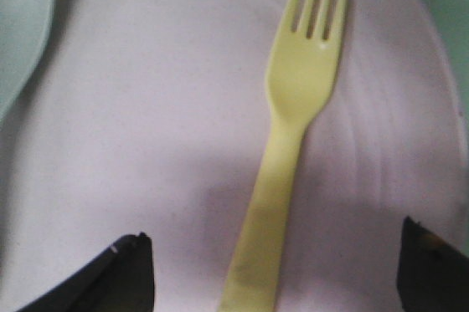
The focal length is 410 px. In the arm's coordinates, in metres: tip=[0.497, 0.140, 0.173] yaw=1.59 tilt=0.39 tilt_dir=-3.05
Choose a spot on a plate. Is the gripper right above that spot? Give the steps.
Plate: pixel (144, 135)
Going straight down, the gripper lands at: (277, 236)
Gap right in the image ~ -0.052 m
Gap up in the image ~ 0.039 m
Image right, in the arm's axes = (cos(yaw), sin(yaw)) = (cos(1.59), sin(1.59)) = (-0.019, 1.000)
Image up, in the arm's axes = (-sin(yaw), cos(yaw)) = (-1.000, -0.019)
Move = gap right * image right + gap up * image up = -0.052 * (-0.019, 1.000) + 0.039 * (-1.000, -0.019) = (-0.038, -0.053) m
Goal = tip + move = (0.497, 0.140) + (-0.038, -0.053) = (0.459, 0.087) m
Distance to move = sqrt((-0.038)**2 + (-0.053)**2) = 0.065 m
Lined up (within 0.02 m)? 0.065 >= 0.02, so no
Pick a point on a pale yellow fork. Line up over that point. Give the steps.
Pale yellow fork: pixel (306, 52)
Going straight down, the gripper lands at: (277, 236)
Gap right in the image ~ 0.011 m
Gap up in the image ~ 0.069 m
Image right, in the arm's axes = (cos(yaw), sin(yaw)) = (cos(1.59), sin(1.59)) = (-0.019, 1.000)
Image up, in the arm's axes = (-sin(yaw), cos(yaw)) = (-1.000, -0.019)
Move = gap right * image right + gap up * image up = 0.011 * (-0.019, 1.000) + 0.069 * (-1.000, -0.019) = (-0.069, 0.010) m
Goal = tip + move = (0.497, 0.140) + (-0.069, 0.010) = (0.428, 0.150) m
Distance to move = sqrt((-0.069)**2 + 0.010**2) = 0.070 m
Lined up to begin with (within 0.02 m)? 0.070 >= 0.02, so no
